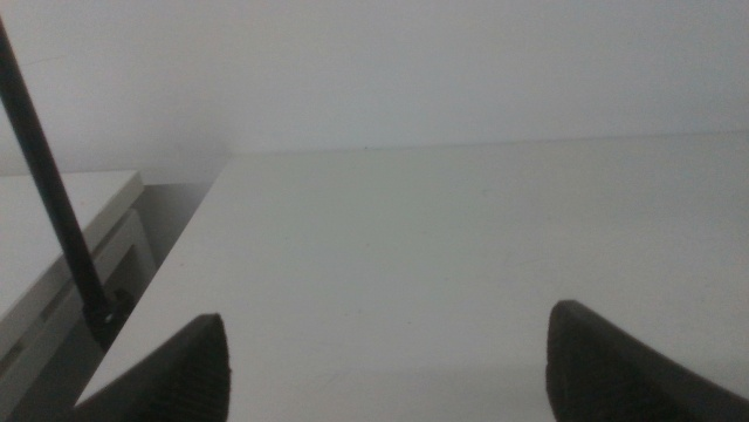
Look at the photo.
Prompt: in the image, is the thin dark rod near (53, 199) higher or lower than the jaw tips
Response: In the image, the thin dark rod near (53, 199) appears higher than the jaw tips.

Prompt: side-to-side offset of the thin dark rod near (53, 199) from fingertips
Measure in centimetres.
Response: Approximately 26.3cm left.

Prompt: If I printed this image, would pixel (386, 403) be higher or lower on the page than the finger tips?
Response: Pixel (386, 403) is lower in the image.

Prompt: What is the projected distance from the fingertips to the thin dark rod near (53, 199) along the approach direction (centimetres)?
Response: About 30.5cm, forward only.

